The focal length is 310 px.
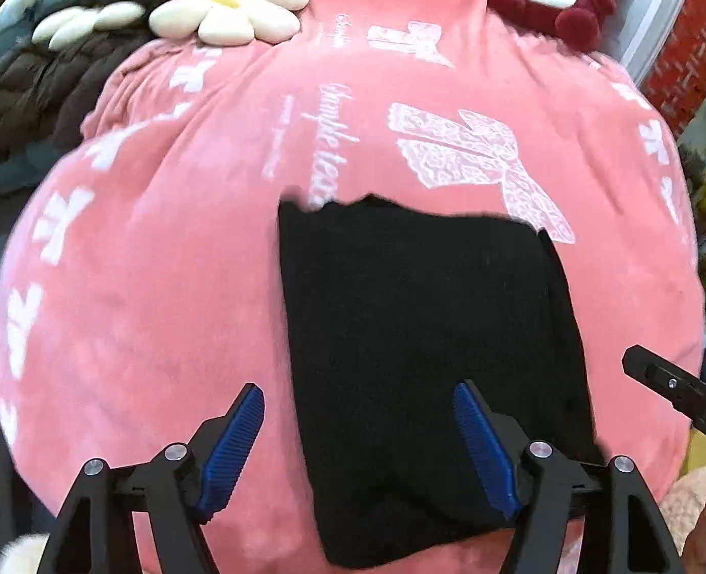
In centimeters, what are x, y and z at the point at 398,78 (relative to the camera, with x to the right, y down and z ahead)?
(8.1, -38.8, 48.4)

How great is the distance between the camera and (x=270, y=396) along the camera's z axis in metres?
0.20

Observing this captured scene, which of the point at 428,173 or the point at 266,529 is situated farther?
the point at 428,173

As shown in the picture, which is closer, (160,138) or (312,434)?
(312,434)

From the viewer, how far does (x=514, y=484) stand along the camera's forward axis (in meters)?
0.06

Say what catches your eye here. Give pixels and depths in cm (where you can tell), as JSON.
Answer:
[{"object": "white daisy cushion", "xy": [227, 5]}, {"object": "pink blanket", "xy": [155, 281], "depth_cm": 23.5}, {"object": "small black garment", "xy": [426, 351], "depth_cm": 21.3}, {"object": "dark red plush", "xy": [553, 0]}]

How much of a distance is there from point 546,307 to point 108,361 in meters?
0.38

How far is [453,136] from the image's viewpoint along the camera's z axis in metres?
0.38

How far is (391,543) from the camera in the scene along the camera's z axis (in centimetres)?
14.5

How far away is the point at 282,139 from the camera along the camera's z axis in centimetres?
32.9

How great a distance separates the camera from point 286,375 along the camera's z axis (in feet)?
0.67

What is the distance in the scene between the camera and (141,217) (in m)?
0.28

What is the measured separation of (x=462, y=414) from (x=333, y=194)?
23.3 cm

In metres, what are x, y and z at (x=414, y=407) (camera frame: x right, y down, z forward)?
(0.041, 0.080, 0.195)

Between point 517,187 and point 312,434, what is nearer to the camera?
point 312,434

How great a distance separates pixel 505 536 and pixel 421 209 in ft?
0.99

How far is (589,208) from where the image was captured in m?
0.39

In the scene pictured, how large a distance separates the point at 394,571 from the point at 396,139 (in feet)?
1.40
